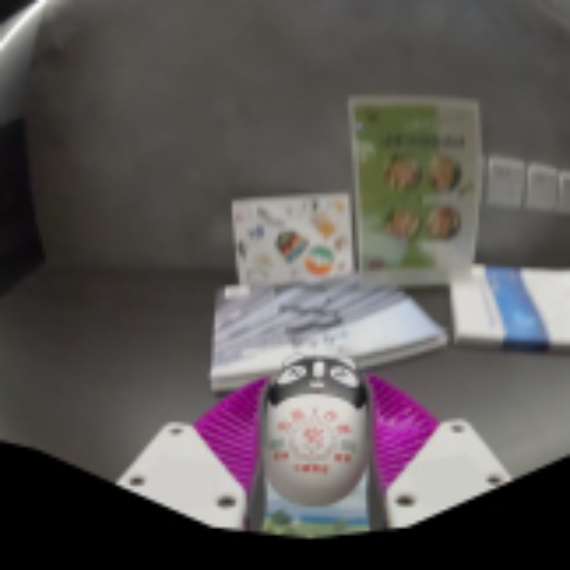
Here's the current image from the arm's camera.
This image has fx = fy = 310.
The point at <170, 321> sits 48.3cm from the camera.
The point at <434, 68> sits 39.2cm from the camera.
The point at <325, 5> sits 36.7cm from the camera.
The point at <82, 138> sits 55.3cm from the camera.
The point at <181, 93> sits 48.5cm from the camera.
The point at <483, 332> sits 35.3cm from the camera.
